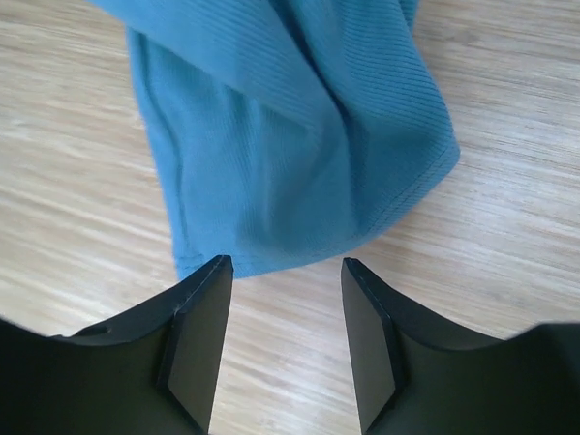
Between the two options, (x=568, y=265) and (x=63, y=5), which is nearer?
(x=568, y=265)

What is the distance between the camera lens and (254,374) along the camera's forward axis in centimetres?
21.1

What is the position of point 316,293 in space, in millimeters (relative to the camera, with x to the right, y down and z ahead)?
(13, 36, 181)

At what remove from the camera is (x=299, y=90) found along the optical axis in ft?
0.41

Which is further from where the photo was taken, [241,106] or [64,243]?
[64,243]

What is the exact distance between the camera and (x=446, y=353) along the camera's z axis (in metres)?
0.05

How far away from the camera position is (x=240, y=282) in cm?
19.2

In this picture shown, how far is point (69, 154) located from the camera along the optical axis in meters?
0.20

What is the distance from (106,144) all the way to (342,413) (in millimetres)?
186

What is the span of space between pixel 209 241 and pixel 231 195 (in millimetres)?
27

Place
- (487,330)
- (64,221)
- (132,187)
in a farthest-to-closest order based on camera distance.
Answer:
1. (64,221)
2. (132,187)
3. (487,330)

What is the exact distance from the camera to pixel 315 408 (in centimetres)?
20.7

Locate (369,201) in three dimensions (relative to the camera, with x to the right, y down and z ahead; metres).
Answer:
(0.031, -0.006, 0.149)

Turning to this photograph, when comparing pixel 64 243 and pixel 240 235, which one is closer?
pixel 240 235

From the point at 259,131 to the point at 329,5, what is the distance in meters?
0.05

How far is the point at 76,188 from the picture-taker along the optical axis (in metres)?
0.20

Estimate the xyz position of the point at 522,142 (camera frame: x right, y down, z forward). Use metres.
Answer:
(0.083, -0.027, 0.134)

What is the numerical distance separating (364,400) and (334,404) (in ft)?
0.37

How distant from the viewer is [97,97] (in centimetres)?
17.9

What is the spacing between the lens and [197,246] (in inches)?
7.13

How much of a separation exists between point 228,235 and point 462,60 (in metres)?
0.12

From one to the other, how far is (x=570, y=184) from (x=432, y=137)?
5.3 cm

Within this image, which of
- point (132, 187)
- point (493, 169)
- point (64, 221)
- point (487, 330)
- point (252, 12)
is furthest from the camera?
point (64, 221)
